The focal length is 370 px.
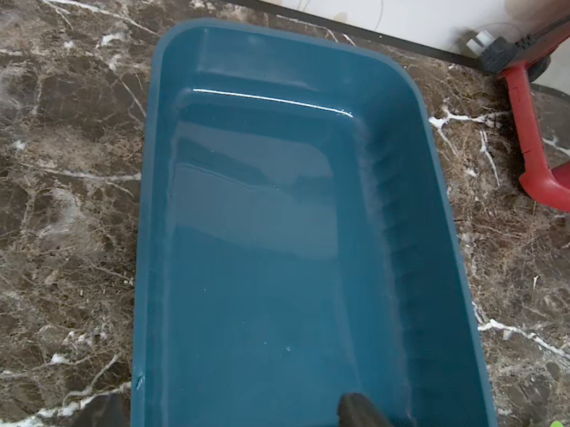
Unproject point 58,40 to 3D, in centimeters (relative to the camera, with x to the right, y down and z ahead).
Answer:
(-21.2, -15.2, 31.0)

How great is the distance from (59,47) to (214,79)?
0.481ft

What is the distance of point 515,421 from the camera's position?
385 millimetres

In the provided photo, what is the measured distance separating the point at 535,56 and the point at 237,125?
38.1 centimetres

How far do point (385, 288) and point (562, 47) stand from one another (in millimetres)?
340

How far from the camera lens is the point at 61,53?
0.308 meters

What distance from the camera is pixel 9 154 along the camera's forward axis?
10.49 inches

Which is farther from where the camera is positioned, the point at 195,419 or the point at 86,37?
the point at 86,37

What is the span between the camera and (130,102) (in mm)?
321

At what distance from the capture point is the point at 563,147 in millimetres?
446

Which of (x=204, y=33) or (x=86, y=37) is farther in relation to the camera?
(x=86, y=37)

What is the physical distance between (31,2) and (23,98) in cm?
10.0

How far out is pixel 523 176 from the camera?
1.532 ft

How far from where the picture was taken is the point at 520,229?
18.47 inches

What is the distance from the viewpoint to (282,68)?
0.351m

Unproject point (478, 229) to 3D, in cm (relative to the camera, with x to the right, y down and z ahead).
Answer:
(20.8, 1.6, 44.3)

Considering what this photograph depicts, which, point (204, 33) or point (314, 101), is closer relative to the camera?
point (204, 33)

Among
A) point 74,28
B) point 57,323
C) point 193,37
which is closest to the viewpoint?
point 57,323

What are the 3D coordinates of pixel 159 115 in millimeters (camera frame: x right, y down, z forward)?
(-95, -69, 263)

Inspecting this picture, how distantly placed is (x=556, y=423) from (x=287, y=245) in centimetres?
28.8

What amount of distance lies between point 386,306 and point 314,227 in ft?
0.306

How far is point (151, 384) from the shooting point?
0.252 metres

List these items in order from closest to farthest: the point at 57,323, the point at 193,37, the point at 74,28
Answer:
the point at 57,323 → the point at 193,37 → the point at 74,28
